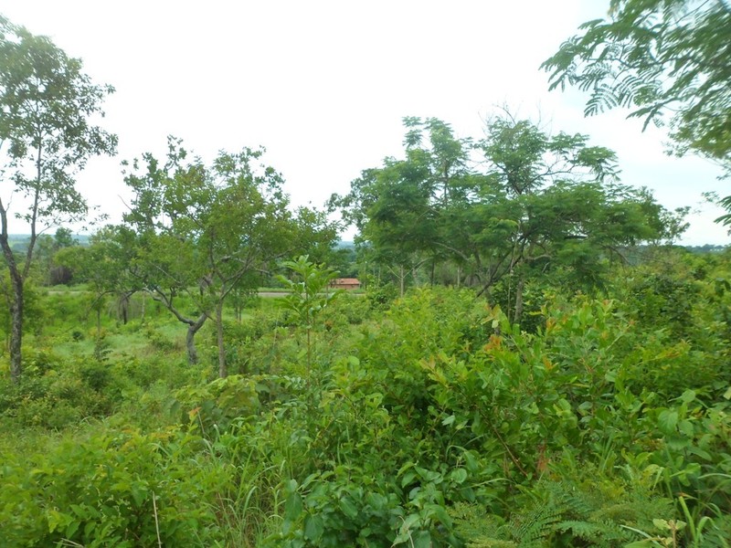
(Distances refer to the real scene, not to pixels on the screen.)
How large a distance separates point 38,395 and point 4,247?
91.3 inches

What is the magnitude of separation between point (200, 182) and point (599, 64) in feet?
21.5

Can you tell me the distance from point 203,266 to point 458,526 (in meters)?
6.44

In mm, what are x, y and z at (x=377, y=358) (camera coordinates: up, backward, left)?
(-395, -2260, -58)

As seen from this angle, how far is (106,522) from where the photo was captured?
1.55 m

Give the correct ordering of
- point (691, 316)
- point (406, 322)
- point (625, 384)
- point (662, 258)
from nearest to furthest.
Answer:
point (625, 384) < point (406, 322) < point (691, 316) < point (662, 258)

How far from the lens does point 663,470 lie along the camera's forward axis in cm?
132

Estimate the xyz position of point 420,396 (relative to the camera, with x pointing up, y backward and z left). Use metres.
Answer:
(-0.54, -2.11, -0.24)

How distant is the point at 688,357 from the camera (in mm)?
2070

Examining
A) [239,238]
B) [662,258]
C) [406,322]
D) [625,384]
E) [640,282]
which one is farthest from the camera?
[662,258]

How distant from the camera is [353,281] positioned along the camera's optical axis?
31.4 meters

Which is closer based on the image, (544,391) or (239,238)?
(544,391)

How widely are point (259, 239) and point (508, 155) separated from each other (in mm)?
4876

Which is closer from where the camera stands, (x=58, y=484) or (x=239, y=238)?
(x=58, y=484)

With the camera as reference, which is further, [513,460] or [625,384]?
[625,384]

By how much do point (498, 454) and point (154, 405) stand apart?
3.40 meters

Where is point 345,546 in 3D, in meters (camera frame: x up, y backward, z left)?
(-0.83, -1.47, 0.06)

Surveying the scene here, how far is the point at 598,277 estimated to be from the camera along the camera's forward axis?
7.53m

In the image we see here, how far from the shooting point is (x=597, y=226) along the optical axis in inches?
313

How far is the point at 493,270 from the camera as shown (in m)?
9.92

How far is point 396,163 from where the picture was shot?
404 inches

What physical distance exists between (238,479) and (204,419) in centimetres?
73

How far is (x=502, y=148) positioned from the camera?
9.28 meters
